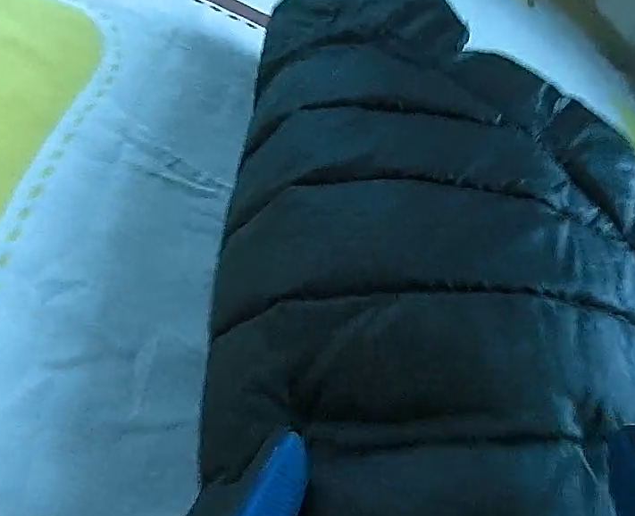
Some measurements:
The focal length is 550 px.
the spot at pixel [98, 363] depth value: 17.4 cm
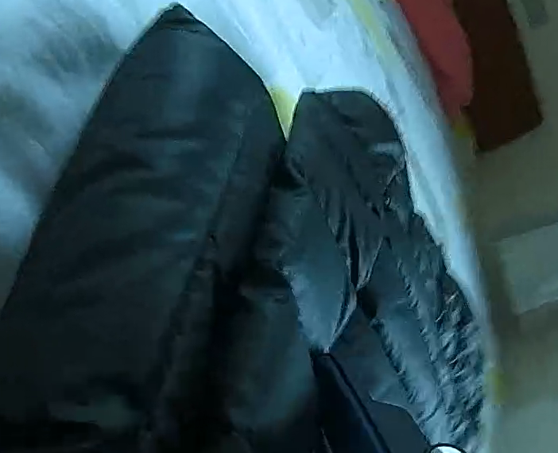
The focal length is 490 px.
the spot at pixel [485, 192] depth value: 173.9 cm
